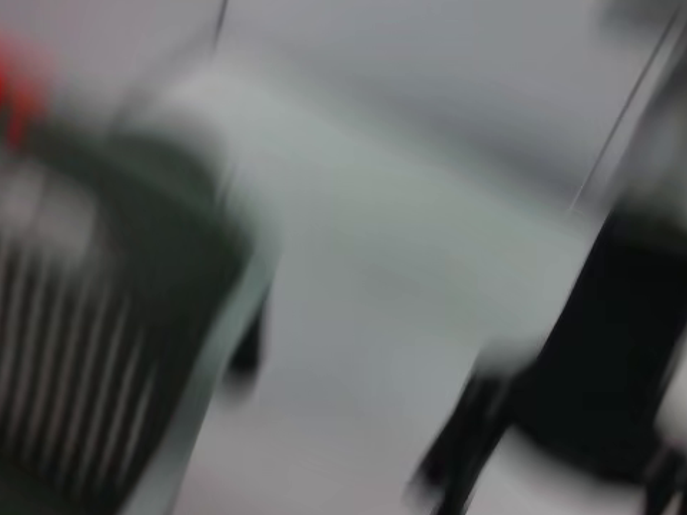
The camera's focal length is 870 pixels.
Question: Please give distance of the surface at (358,2) from the surface at (588,372). Give it in centimetres. No need to be exact. Format: JSON
Answer: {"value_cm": 57}

Question: What is the depth value of the surface at (588,372) in centimetres? No need to be exact. Format: JSON
Answer: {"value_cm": 32}

Question: For this image, determine the depth of the surface at (527,285). Give it in centimetres. No need to be exact. Format: JSON
Answer: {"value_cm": 66}

Question: Please tell me whether the surface at (372,29) or the surface at (108,80) is farther from the camera. Format: JSON
Answer: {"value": "surface at (372,29)"}

